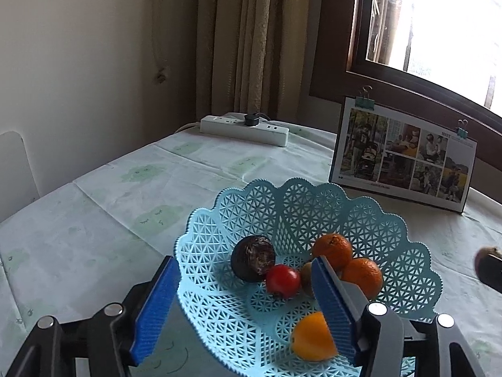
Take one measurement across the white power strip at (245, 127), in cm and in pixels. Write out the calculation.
Physical span ~ 18.6 cm
Endpoints: (201, 120), (288, 135)
Apparent span = sqrt((288 - 201)**2 + (135 - 120)**2) = 88 px
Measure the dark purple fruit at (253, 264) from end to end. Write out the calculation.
Physical span ~ 4.0 cm
Endpoints: (253, 235), (253, 282)
Apparent span = 282 - 235 = 47 px
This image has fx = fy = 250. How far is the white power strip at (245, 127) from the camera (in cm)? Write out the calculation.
Depth = focal length * physical span / apparent span = 250 * 18.6 / 88 = 52.8 cm
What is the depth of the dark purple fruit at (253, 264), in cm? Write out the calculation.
Depth = focal length * physical span / apparent span = 250 * 4.0 / 47 = 21.3 cm
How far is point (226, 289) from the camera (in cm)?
19.5
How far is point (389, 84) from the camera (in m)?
0.645
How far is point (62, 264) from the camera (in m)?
0.200
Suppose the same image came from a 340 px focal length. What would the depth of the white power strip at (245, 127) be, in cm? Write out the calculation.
Depth = focal length * physical span / apparent span = 340 * 18.6 / 88 = 71.9 cm
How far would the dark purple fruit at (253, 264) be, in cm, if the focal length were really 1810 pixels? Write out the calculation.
Depth = focal length * physical span / apparent span = 1810 * 4.0 / 47 = 154.0 cm
